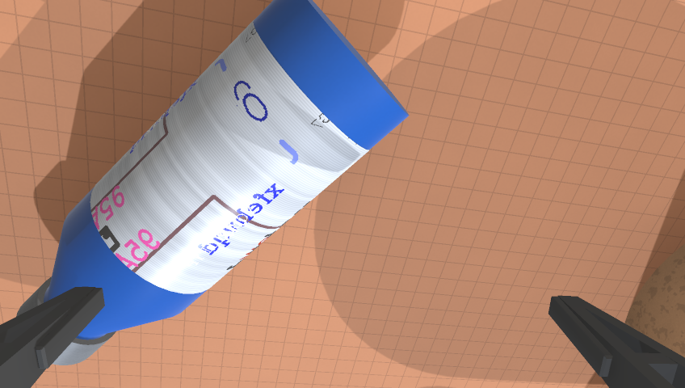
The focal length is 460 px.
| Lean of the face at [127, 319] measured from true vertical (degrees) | 60 |
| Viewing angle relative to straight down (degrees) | 29 |
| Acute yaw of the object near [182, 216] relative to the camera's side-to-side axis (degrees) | 42 |
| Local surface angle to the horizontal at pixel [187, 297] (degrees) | 44 |
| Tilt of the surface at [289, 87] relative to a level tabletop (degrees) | 23 |
